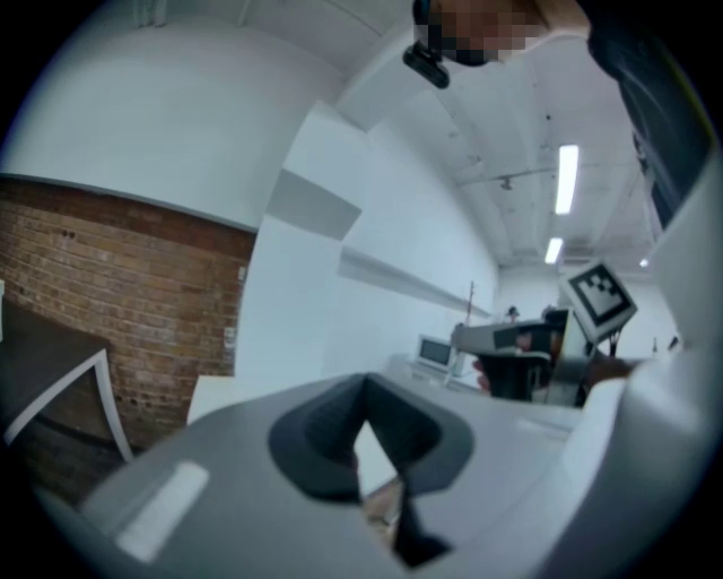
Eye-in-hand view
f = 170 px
Which one is deeper in the image, the point at (244,276) or the point at (443,236)? Return JSON. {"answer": "point at (443,236)"}
I want the one farther from the camera, the point at (490,300) or the point at (515,225). Return JSON. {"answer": "point at (490,300)"}
Tell me the distance from the viewpoint to the point at (269,273). Answer in m. Return JSON. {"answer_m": 0.65}
What's the range from the camera to the point at (428,311) in m? Return JSON. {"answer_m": 1.79}
Depth of the point at (350,253) from the viewer in m? Return JSON. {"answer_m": 1.05}
Q: distance between the point at (515,225) and the point at (490,300) in m? Return JSON. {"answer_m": 1.81}
Estimate the true distance between the point at (443,236) and the point at (428,311). Answer in m. Return JSON. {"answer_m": 0.83}
Say how far the point at (350,253) is from the point at (269,273). Answer in m. Return JSON. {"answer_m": 0.53}
